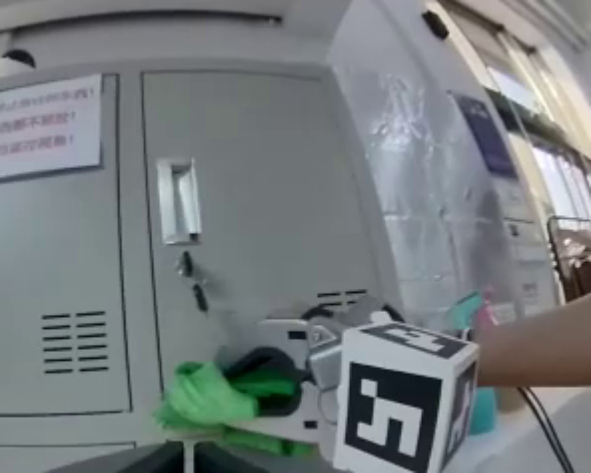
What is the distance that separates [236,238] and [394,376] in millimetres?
224

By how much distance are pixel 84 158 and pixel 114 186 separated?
0.175 ft

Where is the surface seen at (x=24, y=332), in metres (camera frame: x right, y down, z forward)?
(-0.257, 0.088, 0.202)

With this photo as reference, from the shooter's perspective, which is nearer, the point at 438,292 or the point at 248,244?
the point at 248,244

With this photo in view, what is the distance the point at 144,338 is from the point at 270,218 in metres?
0.193

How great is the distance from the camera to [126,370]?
0.236 m

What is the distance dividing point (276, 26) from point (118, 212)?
1.312m

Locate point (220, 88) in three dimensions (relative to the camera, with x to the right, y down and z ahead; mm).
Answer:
(-90, -204, 397)

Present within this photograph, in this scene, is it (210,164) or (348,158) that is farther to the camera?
(348,158)

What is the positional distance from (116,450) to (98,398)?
0.056 meters

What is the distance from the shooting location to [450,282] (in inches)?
21.72

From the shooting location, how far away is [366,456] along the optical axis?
14.9 centimetres

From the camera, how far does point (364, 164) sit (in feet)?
1.463

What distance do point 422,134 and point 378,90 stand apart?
0.415ft

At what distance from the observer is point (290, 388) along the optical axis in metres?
0.241

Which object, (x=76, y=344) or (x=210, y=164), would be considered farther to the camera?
(x=210, y=164)

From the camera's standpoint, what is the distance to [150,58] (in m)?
0.377

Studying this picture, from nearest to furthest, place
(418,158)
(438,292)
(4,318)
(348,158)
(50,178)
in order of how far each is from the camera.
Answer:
(4,318), (50,178), (348,158), (438,292), (418,158)

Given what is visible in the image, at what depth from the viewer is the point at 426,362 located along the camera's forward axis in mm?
142

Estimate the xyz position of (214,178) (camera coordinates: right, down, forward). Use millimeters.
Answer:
(-89, -69, 344)

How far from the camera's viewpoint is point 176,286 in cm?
28.4

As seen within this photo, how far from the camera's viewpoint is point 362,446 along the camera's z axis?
15.2cm

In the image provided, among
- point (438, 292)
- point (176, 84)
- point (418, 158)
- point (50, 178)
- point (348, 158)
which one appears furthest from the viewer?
point (418, 158)
